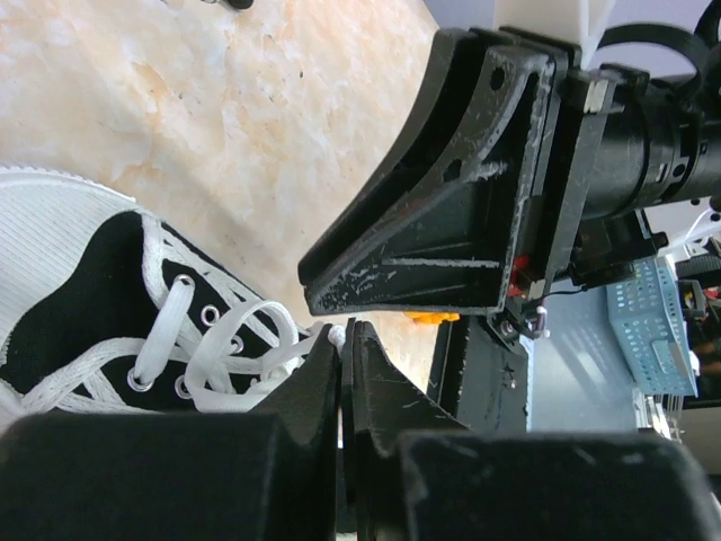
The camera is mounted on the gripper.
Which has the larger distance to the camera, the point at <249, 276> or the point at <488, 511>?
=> The point at <249, 276>.
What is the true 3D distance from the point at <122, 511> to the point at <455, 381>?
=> 39.3 cm.
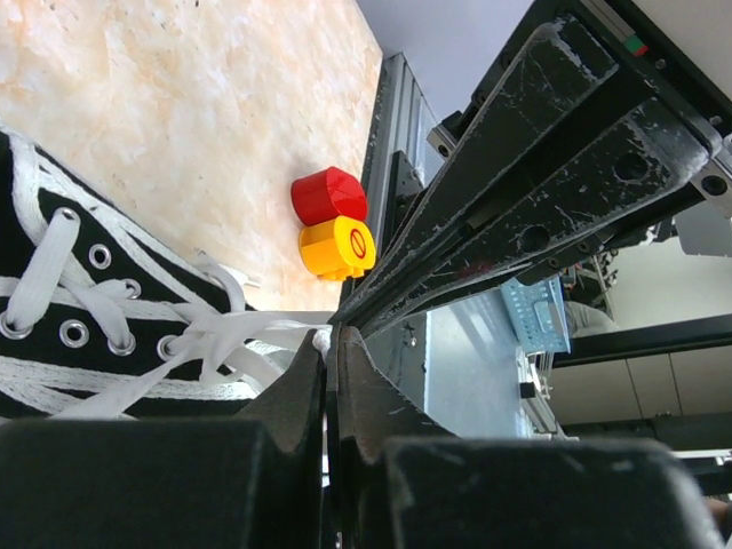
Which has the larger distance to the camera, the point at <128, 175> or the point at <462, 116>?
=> The point at <128, 175>.
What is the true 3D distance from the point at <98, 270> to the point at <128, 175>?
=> 9.2 cm.
